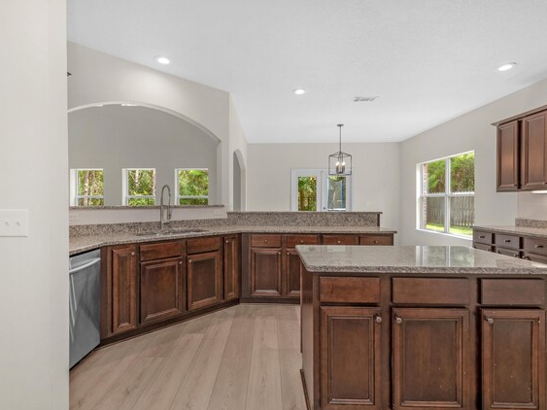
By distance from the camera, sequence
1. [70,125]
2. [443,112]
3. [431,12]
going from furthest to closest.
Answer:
[70,125], [443,112], [431,12]

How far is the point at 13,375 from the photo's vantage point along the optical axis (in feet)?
4.68

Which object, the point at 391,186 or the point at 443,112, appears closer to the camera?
the point at 443,112

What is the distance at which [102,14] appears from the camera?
2552 millimetres

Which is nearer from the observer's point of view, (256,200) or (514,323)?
(514,323)

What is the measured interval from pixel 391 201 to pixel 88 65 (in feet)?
22.9

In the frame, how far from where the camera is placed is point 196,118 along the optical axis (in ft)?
13.3

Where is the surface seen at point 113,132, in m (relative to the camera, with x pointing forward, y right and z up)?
(6.86, -3.46, 1.56)

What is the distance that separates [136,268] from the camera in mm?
2713

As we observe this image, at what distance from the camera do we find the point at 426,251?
6.82ft

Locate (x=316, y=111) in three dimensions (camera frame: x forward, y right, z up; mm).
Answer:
(5456, 703, 1562)

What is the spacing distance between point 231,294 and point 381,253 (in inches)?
82.5

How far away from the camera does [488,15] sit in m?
2.64

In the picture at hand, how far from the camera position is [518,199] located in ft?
14.4

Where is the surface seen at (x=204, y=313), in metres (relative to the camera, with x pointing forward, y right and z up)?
(3.36, -0.72, -1.13)

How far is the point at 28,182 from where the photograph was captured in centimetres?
142

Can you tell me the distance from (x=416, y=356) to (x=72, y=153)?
7.44 meters

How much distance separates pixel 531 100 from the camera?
421cm

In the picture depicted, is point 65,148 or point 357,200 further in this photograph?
point 357,200

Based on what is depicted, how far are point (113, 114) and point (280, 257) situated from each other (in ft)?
17.3

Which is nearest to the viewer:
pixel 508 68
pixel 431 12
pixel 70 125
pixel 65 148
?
pixel 65 148

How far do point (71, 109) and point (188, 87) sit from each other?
1.40 meters

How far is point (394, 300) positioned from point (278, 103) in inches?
155
